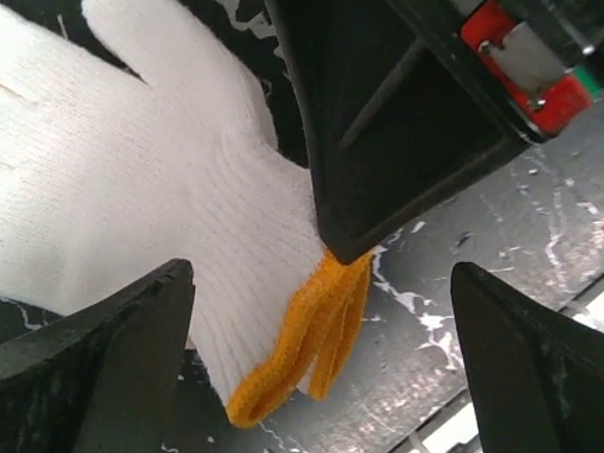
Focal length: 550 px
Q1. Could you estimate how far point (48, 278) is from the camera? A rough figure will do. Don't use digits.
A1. Twenty-four centimetres.

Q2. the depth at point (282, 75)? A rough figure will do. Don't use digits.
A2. Twenty-three centimetres.

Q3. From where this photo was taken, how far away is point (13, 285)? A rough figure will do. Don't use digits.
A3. Twenty-four centimetres.

